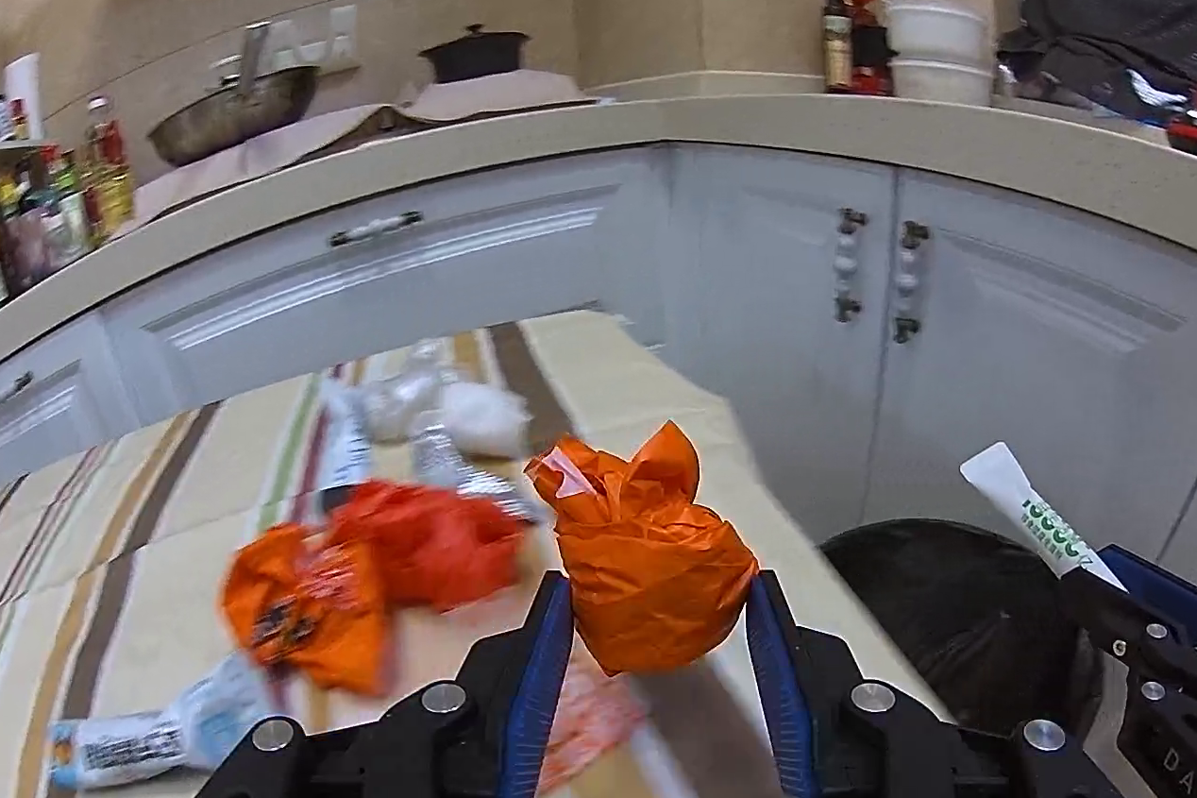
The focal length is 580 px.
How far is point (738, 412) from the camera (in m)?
0.857
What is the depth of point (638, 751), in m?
0.162
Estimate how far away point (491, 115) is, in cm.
63.5
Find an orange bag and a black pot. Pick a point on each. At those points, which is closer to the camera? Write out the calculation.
Orange bag: at (657, 569), depth ≈ 11.5 cm
Black pot: at (479, 54), depth ≈ 76.6 cm
Compare the depths: 11.5 < 76.6
Answer: orange bag
